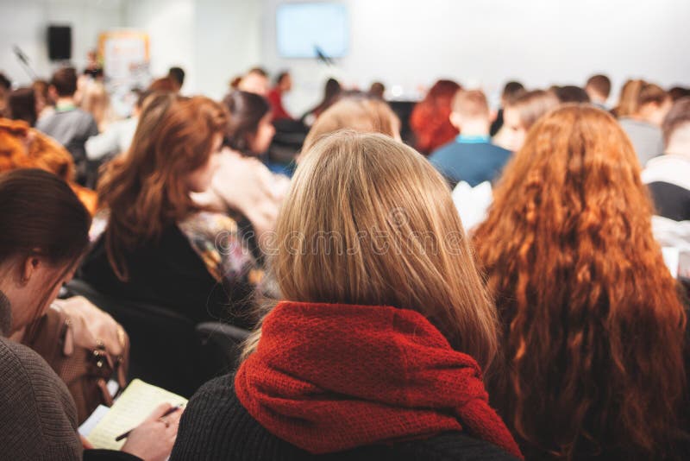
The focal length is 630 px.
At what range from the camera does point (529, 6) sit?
30.2 feet

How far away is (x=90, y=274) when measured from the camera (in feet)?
7.55

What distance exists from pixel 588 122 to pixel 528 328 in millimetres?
583

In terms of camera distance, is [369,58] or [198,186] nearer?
[198,186]

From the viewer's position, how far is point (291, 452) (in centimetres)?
88

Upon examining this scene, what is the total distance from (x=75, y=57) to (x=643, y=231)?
11.4 meters

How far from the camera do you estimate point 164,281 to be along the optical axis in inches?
89.4

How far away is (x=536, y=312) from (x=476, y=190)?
114 cm

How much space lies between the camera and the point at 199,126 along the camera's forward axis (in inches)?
95.7

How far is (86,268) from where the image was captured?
2299mm

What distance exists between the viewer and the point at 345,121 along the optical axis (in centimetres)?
257

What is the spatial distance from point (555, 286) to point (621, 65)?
8.03 metres

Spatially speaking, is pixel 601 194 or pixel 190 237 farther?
pixel 190 237

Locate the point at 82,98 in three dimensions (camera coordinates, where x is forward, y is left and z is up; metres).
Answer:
(5.98, 2.49, 1.25)

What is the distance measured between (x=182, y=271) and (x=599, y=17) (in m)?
8.17

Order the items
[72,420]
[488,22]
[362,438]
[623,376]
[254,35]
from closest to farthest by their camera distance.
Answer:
[362,438]
[72,420]
[623,376]
[488,22]
[254,35]

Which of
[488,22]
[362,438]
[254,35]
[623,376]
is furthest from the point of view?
[254,35]

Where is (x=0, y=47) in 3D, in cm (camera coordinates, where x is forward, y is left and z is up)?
(1032, 564, 300)

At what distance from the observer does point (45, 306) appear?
4.83 feet

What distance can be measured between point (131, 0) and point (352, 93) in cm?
837

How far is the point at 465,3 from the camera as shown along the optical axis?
32.0 ft

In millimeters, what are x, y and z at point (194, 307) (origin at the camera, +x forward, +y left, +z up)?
(2301, 549, -282)

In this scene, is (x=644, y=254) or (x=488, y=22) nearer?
(x=644, y=254)
